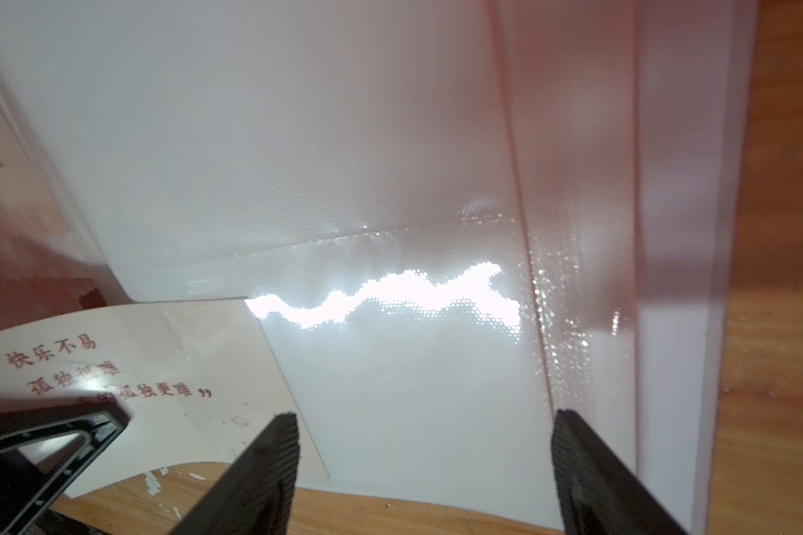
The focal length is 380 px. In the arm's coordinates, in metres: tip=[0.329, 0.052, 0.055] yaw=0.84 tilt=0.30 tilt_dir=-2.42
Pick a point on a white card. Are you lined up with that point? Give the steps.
White card: pixel (183, 361)
Spot straight below the gripper: (463, 334)
Offset right in the image ≈ -0.135 m
Offset up in the image ≈ -0.047 m
Image right, in the arm's axes = (cos(yaw), sin(yaw)) = (cos(0.84), sin(0.84)) = (0.667, 0.745)
Image up, in the arm's axes = (-sin(yaw), cos(yaw)) = (-0.745, 0.667)
Move = offset right · image right + offset up · image up = -0.135 · (0.667, 0.745) + (-0.047) · (-0.745, 0.667) = (-0.055, -0.132) m
Goal = tip + move = (0.329, 0.052) + (-0.055, -0.132) = (0.274, -0.080) m
Distance to move = √((-0.055)² + (-0.132)²) = 0.143 m
Lined up (within 0.02 m)? 0.143 ≥ 0.02, so no
